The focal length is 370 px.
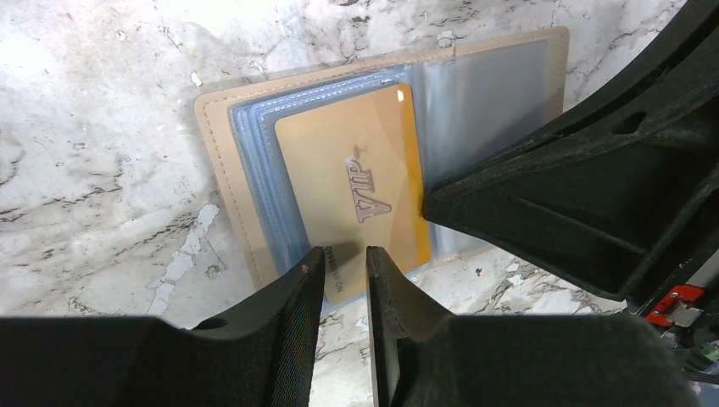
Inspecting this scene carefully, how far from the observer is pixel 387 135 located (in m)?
0.150

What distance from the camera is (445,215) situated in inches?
6.12

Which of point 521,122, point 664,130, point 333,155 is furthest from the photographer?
point 521,122

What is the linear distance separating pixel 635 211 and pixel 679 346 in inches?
11.46

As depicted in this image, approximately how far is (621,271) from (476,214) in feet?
0.179

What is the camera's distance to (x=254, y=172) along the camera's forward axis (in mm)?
137

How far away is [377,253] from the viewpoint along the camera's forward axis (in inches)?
5.16

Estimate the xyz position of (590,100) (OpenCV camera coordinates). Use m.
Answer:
(0.085, -0.040, 0.135)

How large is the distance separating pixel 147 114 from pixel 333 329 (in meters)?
0.125

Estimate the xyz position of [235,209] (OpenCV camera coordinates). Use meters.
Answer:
(-0.049, 0.000, 0.141)

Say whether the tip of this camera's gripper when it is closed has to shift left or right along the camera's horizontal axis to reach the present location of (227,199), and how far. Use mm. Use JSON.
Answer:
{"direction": "left", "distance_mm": 44}

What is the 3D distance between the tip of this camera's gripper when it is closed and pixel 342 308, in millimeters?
46

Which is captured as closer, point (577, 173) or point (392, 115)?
point (577, 173)

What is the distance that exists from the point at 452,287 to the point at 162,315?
0.143 metres

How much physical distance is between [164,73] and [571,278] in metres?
0.163

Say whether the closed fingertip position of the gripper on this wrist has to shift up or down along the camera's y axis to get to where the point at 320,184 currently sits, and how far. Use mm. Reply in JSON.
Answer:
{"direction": "up", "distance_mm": 28}

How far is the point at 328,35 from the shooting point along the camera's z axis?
13.6 centimetres

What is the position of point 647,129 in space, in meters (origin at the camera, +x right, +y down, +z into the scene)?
(0.080, -0.022, 0.102)

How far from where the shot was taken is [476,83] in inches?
6.41

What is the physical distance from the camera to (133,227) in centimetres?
13.4

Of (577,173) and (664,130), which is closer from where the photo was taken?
(664,130)

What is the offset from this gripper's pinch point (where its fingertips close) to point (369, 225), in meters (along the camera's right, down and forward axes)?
(0.010, -0.011, 0.012)

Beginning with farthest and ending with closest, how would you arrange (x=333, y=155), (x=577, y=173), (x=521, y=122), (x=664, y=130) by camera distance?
(x=521, y=122), (x=333, y=155), (x=577, y=173), (x=664, y=130)

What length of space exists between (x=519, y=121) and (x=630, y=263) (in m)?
0.082

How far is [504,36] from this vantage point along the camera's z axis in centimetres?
16.2

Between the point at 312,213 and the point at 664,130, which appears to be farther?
the point at 312,213

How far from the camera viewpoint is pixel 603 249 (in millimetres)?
133
